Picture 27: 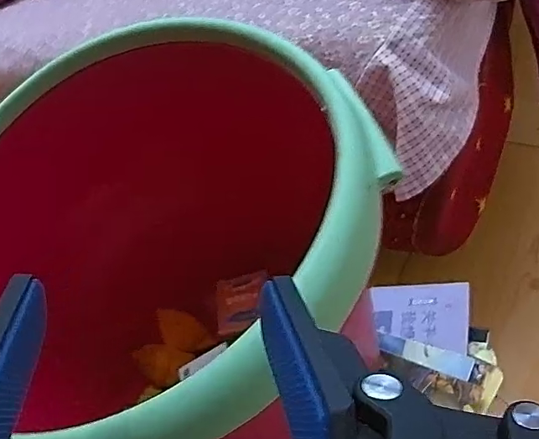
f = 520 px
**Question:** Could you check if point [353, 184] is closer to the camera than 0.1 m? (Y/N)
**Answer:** N.

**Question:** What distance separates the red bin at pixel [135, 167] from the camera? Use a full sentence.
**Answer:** The photo places the red bin at pixel [135, 167] at a depth of 0.329 m.

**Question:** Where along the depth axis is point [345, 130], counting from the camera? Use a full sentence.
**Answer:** Point [345, 130] appears at a camera distance of 0.194 m.

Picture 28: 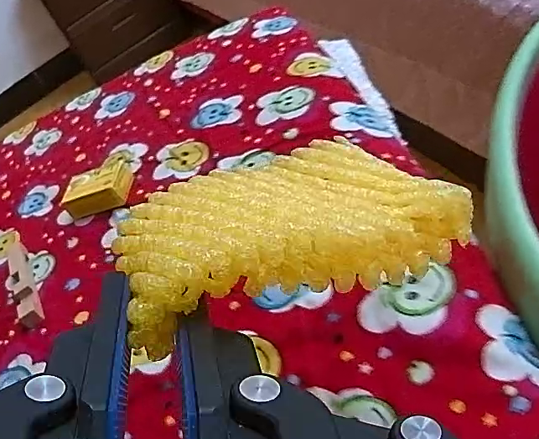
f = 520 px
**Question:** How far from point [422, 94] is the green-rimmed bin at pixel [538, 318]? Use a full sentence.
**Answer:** In the real scene, the green-rimmed bin at pixel [538, 318] and point [422, 94] are separated by 0.709 m, point to point.

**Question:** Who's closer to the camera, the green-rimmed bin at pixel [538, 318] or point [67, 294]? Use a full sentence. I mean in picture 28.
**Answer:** Of the green-rimmed bin at pixel [538, 318] and point [67, 294], the one in front from the camera's view is the green-rimmed bin at pixel [538, 318].

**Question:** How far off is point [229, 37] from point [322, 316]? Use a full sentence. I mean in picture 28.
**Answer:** distance from point [322, 316] to point [229, 37] is roughly 0.289 m

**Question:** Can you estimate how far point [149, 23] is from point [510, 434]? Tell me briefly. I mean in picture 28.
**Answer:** Straight-line distance, point [510, 434] to point [149, 23]: 1.829 m.

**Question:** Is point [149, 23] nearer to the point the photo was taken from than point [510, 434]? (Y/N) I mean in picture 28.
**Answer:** N.

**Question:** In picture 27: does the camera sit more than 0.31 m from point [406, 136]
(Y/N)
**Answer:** Y.

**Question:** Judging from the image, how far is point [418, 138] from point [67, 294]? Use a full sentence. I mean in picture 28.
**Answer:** The 3D distance between point [418, 138] and point [67, 294] comes to 0.775 m.

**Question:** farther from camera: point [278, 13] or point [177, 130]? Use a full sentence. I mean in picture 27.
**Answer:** From the camera's viewpoint, the farther of point [278, 13] and point [177, 130] is point [278, 13].

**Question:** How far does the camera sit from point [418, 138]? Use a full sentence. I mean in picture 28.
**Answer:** The camera depth at point [418, 138] is 0.917 m.

